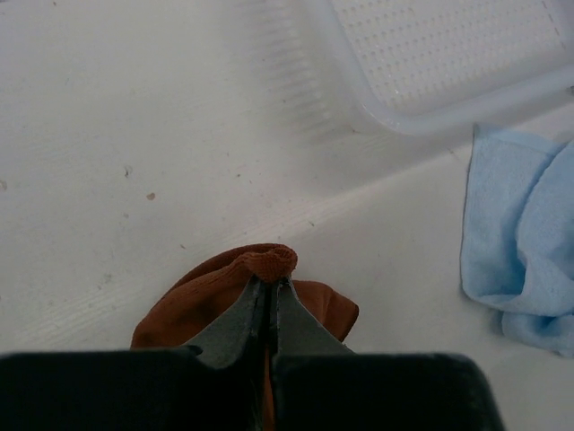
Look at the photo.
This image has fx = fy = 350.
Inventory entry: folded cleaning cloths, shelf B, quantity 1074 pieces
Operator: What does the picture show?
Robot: A gripper is over a brown cloth on a white surface, with a light-blue cloth and a translucent white plastic container nearby.
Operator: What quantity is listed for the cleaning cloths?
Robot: The listed quantity is 1074 pieces.
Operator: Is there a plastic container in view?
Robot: Yes, part of a translucent white plastic container is in view.
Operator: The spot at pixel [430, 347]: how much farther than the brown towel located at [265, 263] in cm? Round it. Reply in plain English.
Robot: Depth difference is 17cm.
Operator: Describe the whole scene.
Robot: A dark gripper reaches in from the bottom edge and appears to pinch a brown cloth on a white surface marked with small specks. A crumpled light-blue cloth lies at the right edge. Part of a translucent white container with a textured base shows at the top right.
